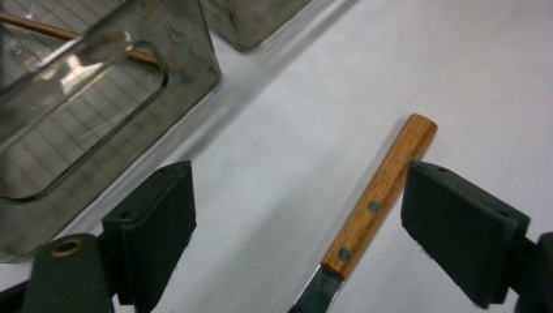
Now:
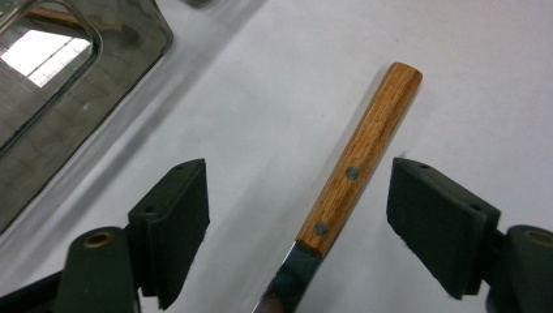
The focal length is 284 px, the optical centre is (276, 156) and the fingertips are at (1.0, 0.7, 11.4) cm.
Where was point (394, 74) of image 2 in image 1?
[413, 124]
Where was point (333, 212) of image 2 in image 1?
[356, 240]
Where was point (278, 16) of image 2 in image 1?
[312, 66]
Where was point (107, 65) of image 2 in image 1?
[166, 97]
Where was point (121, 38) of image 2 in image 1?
[181, 75]
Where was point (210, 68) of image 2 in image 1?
[251, 105]
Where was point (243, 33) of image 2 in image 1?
[281, 77]
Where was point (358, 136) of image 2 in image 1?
[379, 174]
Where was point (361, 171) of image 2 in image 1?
[382, 206]
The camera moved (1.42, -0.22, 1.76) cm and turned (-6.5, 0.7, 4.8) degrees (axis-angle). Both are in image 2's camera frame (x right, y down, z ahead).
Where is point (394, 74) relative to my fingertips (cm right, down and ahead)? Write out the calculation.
In image 1: (413, 124)
Lens distortion: small
Without the rotation = (413, 124) rotated by (6.5, -0.7, -4.8) degrees = (407, 80)
Parallax in x = 407 - 394 = 13 px
Pixels from centre = 407 - 276 = 131 px
Depth = (focal length · move right - pixels from centre · move ahead) / parallax = (284 · 1.42 - 131 · 1.76) / 13 = (403.28 - 230.56) / 13 = 172.72 / 13 = 13.3 cm
Right of the camera = (x - centre x) · depth / focal length = (394 - 276) · 13.3 / 284 = 5.5 cm
Down from the camera = (y - centre y) · depth / focal length = (74 - 156) · 13.3 / 284 = -3.8 cm
From the fingertips = (right, down, depth) - fingertips = (5.5, -3.8, 13.3) - (1.0, 0.7, 11.4) = (4.5, -4.5, 1.9) cm
Between the fingers? no
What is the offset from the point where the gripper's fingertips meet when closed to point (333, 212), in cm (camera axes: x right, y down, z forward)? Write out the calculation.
In image 1: (356, 240)
Lens distortion: small
Without the rotation = (356, 240) rotated by (6.5, -0.7, -4.8) degrees = (356, 199)
Parallax in x = 356 - 333 = 23 px
Pixels from centre = 356 - 276 = 80 px
Depth = (focal length · move right - pixels from centre · move ahead) / parallax = (284 · 1.42 - 80 · 1.76) / 23 = (403.28 - 140.8) / 23 = 262.48 / 23 = 11.4 cm
Right of the camera = (x - centre x) · depth / focal length = (333 - 276) · 11.4 / 284 = 2.3 cm
Down from the camera = (y - centre y) · depth / focal length = (212 - 156) · 11.4 / 284 = 2.2 cm
From the fingertips = (right, down, depth) - fingertips = (2.3, 2.2, 11.4) - (1.0, 0.7, 11.4) = (1.3, 1.5, 0.0) cm
Between the fingers? maybe
